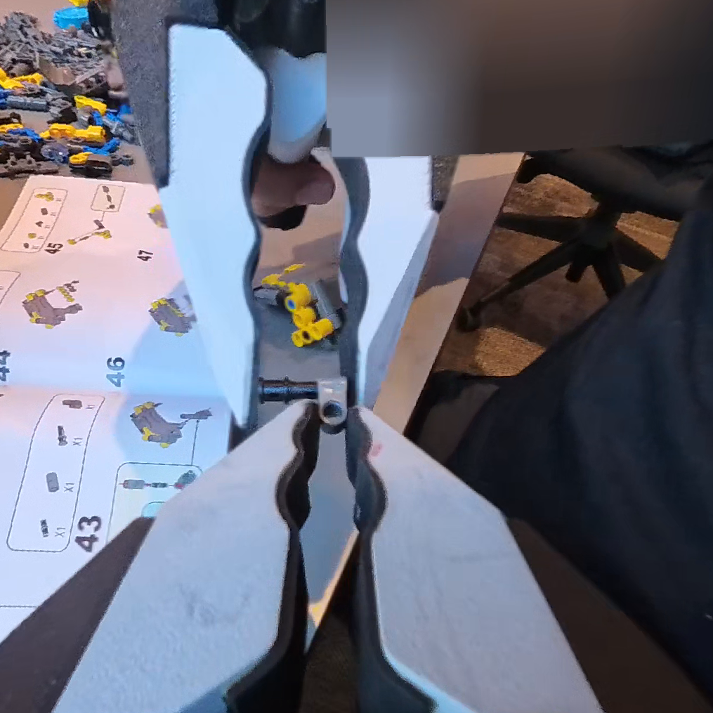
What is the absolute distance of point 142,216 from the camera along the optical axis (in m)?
0.347

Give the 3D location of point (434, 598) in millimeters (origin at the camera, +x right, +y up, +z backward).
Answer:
(11, -35, -76)

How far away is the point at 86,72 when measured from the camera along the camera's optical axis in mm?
424

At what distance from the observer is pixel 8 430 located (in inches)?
7.61

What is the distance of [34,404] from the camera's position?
207 millimetres

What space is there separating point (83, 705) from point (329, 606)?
0.142m

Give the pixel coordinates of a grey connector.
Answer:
(331, 402)

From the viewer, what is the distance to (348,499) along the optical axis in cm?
22.2

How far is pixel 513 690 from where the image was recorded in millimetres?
62

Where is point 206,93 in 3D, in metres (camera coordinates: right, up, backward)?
(-0.039, 0.064, -0.159)

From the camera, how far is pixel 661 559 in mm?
169

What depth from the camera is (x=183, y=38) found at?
0.160 m

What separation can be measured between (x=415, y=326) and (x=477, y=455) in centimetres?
7.8
